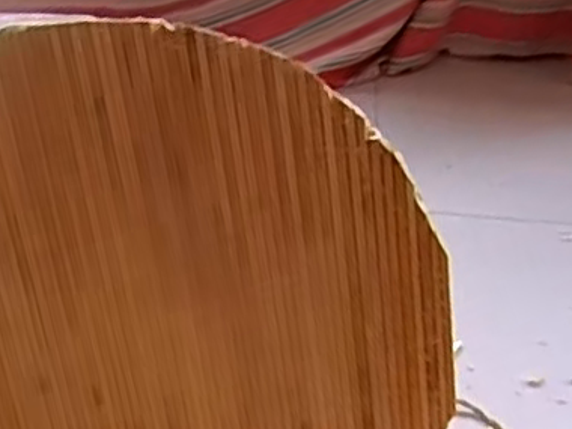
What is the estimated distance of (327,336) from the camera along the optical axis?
0.735 metres

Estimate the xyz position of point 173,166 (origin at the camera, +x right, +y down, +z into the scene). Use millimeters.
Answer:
(-91, -38, 683)

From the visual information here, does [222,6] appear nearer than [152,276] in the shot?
No

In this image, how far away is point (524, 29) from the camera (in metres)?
1.668

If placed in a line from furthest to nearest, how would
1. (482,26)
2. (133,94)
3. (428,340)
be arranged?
(482,26) → (428,340) → (133,94)

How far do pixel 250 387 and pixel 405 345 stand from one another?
0.141 m

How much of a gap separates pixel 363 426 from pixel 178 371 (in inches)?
6.96

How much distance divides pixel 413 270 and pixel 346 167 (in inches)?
4.16

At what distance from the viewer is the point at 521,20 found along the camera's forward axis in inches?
65.41

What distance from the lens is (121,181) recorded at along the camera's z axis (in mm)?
687

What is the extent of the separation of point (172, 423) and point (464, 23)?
3.771 ft

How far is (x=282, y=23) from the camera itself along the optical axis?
5.611 ft

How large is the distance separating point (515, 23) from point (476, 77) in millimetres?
297

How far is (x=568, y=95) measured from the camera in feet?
6.097

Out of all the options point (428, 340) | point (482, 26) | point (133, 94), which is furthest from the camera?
point (482, 26)

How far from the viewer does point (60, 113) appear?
0.669m

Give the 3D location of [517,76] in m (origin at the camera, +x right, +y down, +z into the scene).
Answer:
(0.490, -0.291, 1.903)

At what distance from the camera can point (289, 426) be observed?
760 millimetres

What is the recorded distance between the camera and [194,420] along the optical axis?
0.756 m

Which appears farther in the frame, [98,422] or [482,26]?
[482,26]

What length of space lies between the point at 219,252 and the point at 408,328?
0.581 feet

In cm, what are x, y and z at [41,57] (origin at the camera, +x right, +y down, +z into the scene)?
(-19.0, -12.1, 65.4)
